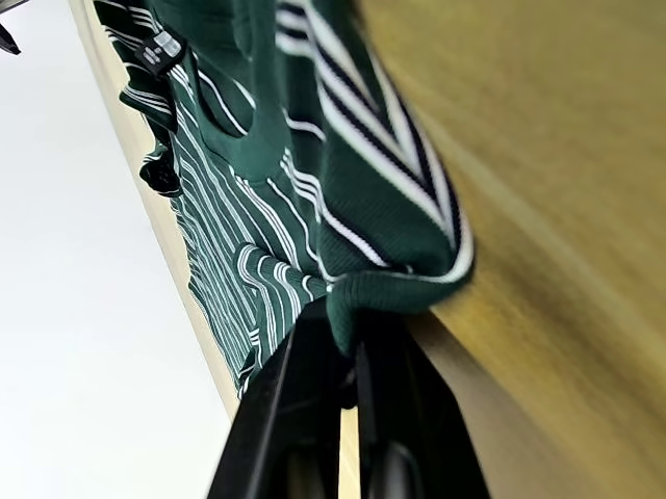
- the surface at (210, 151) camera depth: 189 mm.
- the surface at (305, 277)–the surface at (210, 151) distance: 107 mm.
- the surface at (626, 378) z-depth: 55 mm.
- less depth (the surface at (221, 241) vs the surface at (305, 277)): The surface at (305, 277).
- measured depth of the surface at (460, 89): 63 mm.
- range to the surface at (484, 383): 81 mm.
